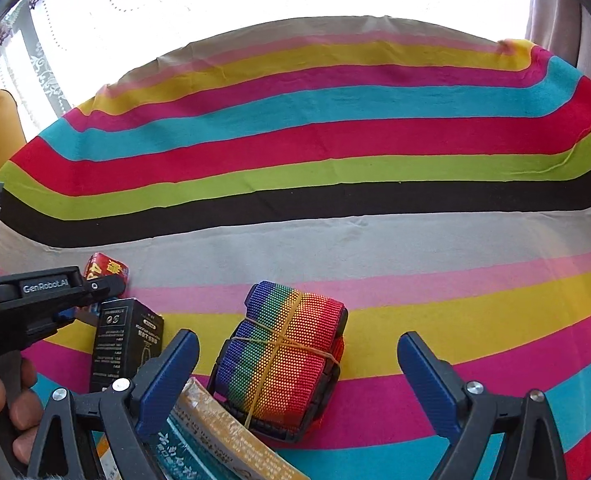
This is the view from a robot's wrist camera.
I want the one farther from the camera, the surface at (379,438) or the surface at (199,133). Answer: the surface at (199,133)
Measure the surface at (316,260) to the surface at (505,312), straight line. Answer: 6.0 inches
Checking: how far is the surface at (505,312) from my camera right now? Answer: 5.2 inches
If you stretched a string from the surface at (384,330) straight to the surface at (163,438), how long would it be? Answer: 5.8 inches
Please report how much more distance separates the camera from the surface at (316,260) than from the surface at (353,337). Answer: 1.6 inches
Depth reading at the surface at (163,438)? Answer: 3.5 inches
